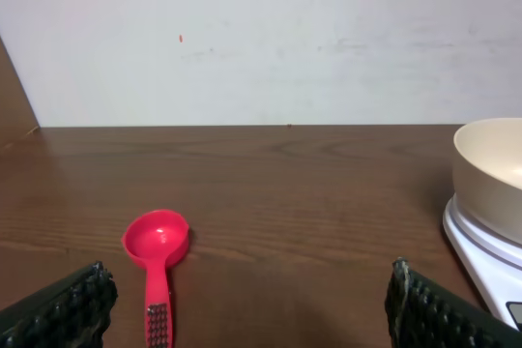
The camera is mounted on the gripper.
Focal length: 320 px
<question>To bring the scale near x=513, y=271 to the middle of the view, should the viewport pan left or right?</question>
<answer>right</answer>
<question>If this image were projected onto a see-through screen, is the bowl near x=507, y=159 on the right or left for viewers behind the screen?</question>
<answer>left</answer>
<question>A crop window starts centred on the image; to bring it closer to the bowl near x=507, y=159, should it slide right or left?</question>
<answer>right</answer>
